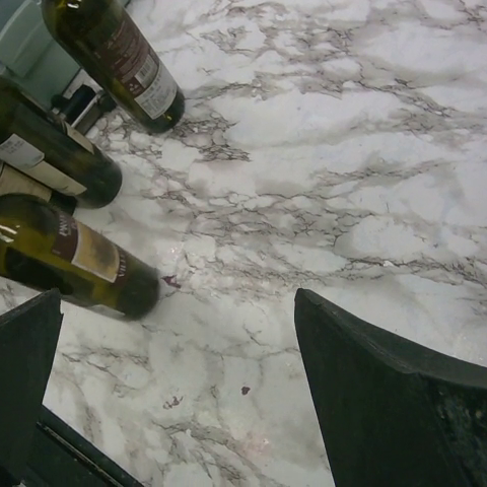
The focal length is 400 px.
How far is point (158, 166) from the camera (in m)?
0.522
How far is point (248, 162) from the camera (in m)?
0.471
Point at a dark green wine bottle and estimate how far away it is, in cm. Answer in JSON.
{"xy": [94, 30], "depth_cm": 37.7}
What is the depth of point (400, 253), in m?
0.379
